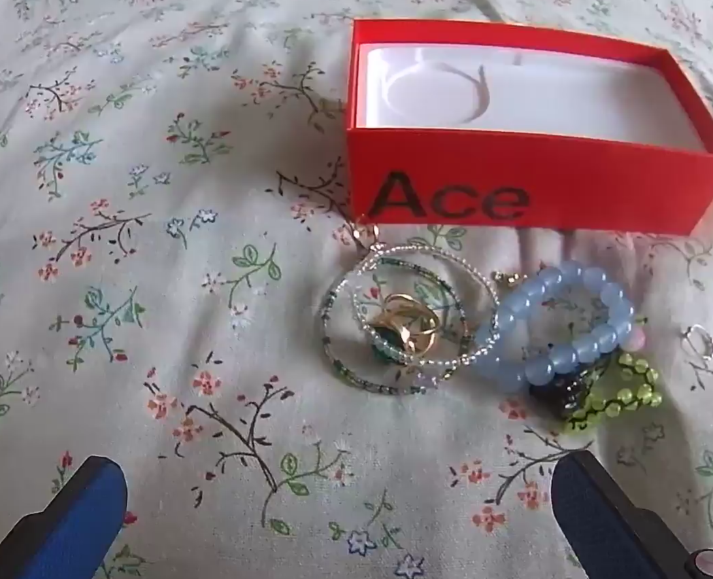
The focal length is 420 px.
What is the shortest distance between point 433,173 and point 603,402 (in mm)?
116

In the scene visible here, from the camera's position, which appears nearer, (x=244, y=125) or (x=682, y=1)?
(x=244, y=125)

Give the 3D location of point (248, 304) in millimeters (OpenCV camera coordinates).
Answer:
(-45, 6, 203)

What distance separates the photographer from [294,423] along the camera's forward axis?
0.174 metres

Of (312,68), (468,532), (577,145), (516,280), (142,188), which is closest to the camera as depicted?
(468,532)

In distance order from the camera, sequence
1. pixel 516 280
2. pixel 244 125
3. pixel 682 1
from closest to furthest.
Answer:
1. pixel 516 280
2. pixel 244 125
3. pixel 682 1

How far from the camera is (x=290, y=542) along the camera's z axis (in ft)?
0.488

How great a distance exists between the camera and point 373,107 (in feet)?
0.728

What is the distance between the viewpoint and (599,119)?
8.53 inches

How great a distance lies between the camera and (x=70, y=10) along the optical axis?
405 mm

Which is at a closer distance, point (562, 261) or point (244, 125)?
point (562, 261)

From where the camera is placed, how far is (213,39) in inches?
12.45

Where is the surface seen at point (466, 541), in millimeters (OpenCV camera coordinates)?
(38, 84, 149)

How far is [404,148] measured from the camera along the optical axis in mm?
192

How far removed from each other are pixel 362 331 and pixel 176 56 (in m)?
0.242

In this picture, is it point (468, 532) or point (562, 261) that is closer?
point (468, 532)

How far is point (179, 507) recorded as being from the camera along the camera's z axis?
0.152 meters

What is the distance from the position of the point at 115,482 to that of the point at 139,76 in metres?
0.285

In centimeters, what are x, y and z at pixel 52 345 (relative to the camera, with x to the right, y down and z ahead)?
(-13.1, 2.3, 18.5)

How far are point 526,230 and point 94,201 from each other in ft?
0.714

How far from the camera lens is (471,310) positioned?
205 millimetres

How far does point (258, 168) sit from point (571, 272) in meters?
0.159

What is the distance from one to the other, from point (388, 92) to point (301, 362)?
0.450 feet
